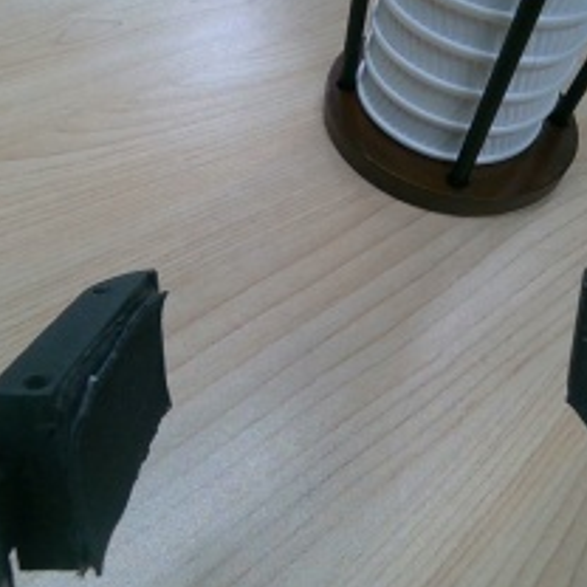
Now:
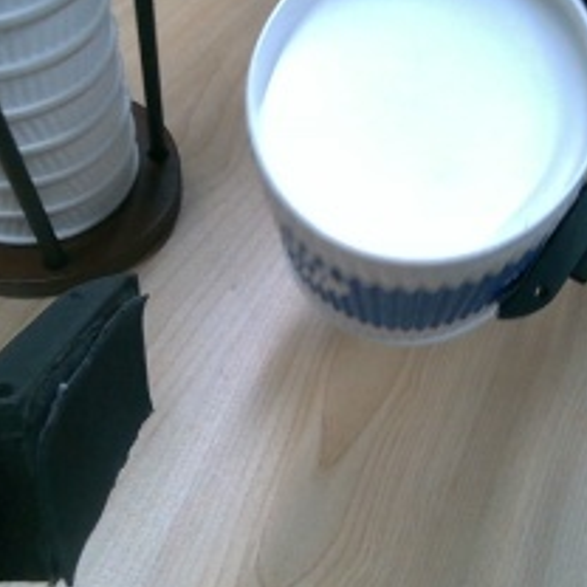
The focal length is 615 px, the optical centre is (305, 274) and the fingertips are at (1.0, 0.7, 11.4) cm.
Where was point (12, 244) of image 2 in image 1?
[423, 153]
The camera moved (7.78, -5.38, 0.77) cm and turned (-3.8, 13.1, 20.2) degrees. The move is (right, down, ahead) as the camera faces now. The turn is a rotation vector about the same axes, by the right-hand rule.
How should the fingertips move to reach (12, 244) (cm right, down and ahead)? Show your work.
In image 1: (423, 153)
Lens distortion: small
Without the rotation = (423, 153) rotated by (3.8, -13.1, -20.2) degrees = (228, 103)
Disparity in x = 228 - 12 = 216 px
Pixels from centre = 228 - 305 = -77 px
Depth = (focal length * move right - pixels from centre * move ahead) / disparity = (615 * 7.78 - (-77) * 0.77) / 216 = (4784.7 - (-59.29)) / 216 = 4843.99 / 216 = 22.4 cm
Right of the camera = (x - centre x) * depth / focal length = (12 - 305) * 22.4 / 615 = -10.7 cm
Down from the camera = (y - centre y) * depth / focal length = (244 - 274) * 22.4 / 615 = -1.1 cm
From the fingertips = (right, down, depth) - fingertips = (-10.7, -1.1, 22.4) - (1.0, 0.7, 11.4) = (-11.7, -1.8, 11.0) cm
If I closed now, would that point be between the fingertips? no
